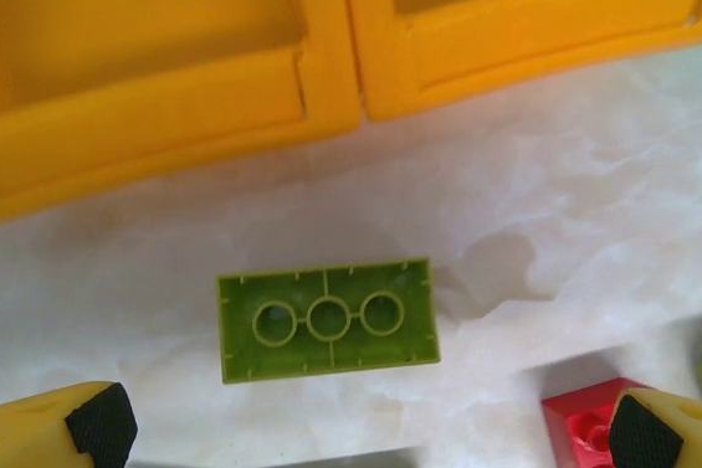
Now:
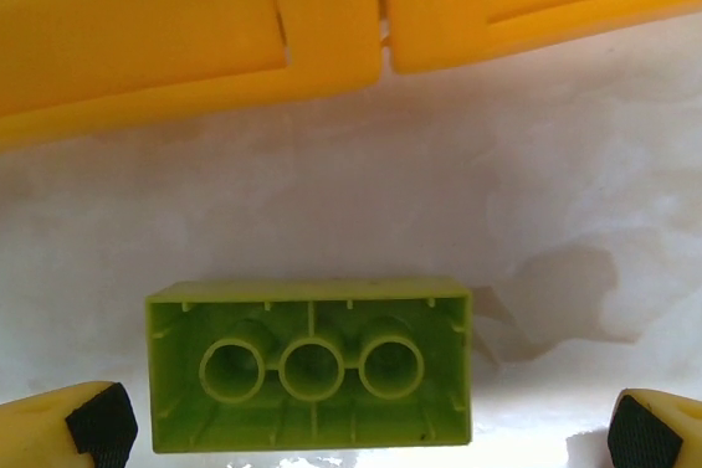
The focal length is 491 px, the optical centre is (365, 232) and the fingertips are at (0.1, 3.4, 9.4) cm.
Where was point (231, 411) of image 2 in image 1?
[275, 353]
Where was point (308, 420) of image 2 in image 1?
[328, 354]
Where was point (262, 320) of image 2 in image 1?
[292, 290]
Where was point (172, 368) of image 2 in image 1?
[233, 325]
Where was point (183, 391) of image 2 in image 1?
[241, 342]
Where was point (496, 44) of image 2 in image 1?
[428, 100]
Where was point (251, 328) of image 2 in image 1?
[286, 295]
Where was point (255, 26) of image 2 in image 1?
[286, 99]
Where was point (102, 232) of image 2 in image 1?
[172, 246]
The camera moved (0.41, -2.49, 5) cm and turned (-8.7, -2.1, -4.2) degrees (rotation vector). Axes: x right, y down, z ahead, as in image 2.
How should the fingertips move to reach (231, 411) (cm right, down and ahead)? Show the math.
Same point in image 1: (275, 353)
Lens distortion: small
Without the rotation = (275, 353) rotated by (8.7, 2.1, 4.2) degrees = (290, 270)
Disparity in y = 270 - 411 = -141 px
Pixels from centre = 270 - 232 = 38 px
Depth = (focal length * move down - pixels from centre * move ahead) / disparity = (491 * (-2.49) - 38 * 5) / (-141) = (-1222.59 - 190) / (-141) = -1412.59 / (-141) = 10.0 cm
Right of the camera = (x - centre x) * depth / focal length = (231 - 365) * 10.0 / 491 = -2.7 cm
Down from the camera = (y - centre y) * depth / focal length = (411 - 232) * 10.0 / 491 = 3.6 cm
From the fingertips = (right, down, depth) - fingertips = (-2.7, 3.6, 10.0) - (0.1, 3.4, 9.4) = (-2.8, 0.2, 0.6) cm
If I closed now, would that point be between the fingertips? maybe
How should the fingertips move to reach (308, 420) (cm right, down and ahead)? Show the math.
Same point in image 1: (328, 354)
Lens distortion: small
Without the rotation = (328, 354) rotated by (8.7, 2.1, 4.2) degrees = (341, 275)
Disparity in y = 275 - 420 = -145 px
Pixels from centre = 275 - 232 = 43 px
Depth = (focal length * move down - pixels from centre * move ahead) / disparity = (491 * (-2.49) - 43 * 5) / (-145) = (-1222.59 - 215) / (-145) = -1437.59 / (-145) = 9.9 cm
Right of the camera = (x - centre x) * depth / focal length = (308 - 365) * 9.9 / 491 = -1.1 cm
Down from the camera = (y - centre y) * depth / focal length = (420 - 232) * 9.9 / 491 = 3.8 cm
From the fingertips = (right, down, depth) - fingertips = (-1.1, 3.8, 9.9) - (0.1, 3.4, 9.4) = (-1.2, 0.4, 0.5) cm
If I closed now, would that point be between the fingertips? yes
